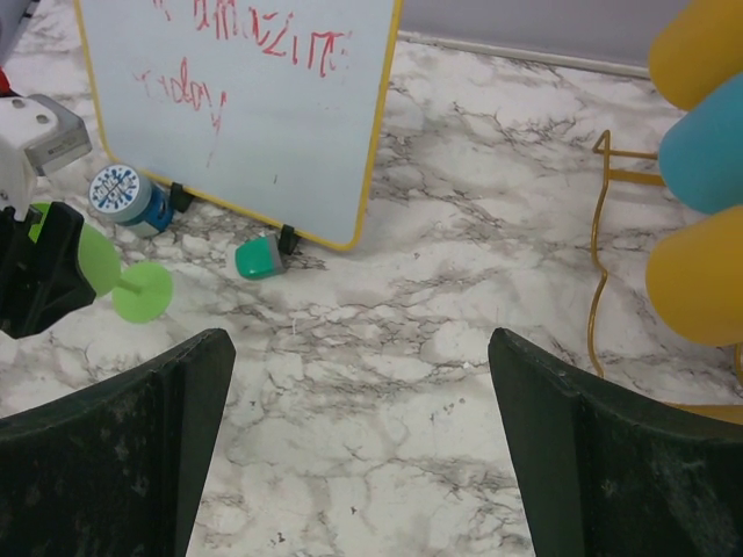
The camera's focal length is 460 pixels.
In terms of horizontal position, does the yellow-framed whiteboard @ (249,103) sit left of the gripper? Yep.
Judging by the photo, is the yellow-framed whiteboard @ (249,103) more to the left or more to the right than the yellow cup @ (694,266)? Left.
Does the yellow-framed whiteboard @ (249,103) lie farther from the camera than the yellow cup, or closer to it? Farther.
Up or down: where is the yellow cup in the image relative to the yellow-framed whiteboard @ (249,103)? Down.
